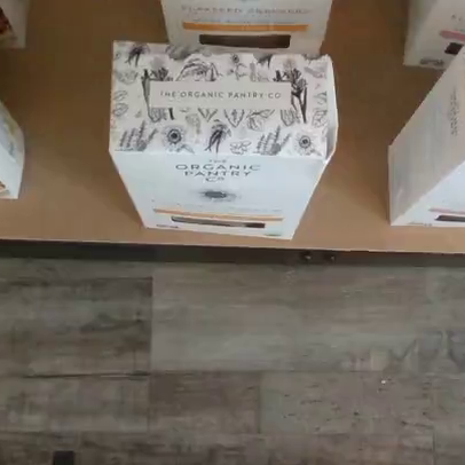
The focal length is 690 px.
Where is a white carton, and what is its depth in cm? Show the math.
Position in the image: (223, 139)
Opposite edges: (110, 133), (334, 150)
Size in the image = sqrt((334 - 110)**2 + (150 - 133)**2) = 225 px
Physical size ~ 12.3 cm
Depth = focal length * physical size / size in the image = 690 * 12.3 / 225 = 37.7 cm
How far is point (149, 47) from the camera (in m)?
0.381
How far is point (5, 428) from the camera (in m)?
0.600
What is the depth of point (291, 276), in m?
0.625
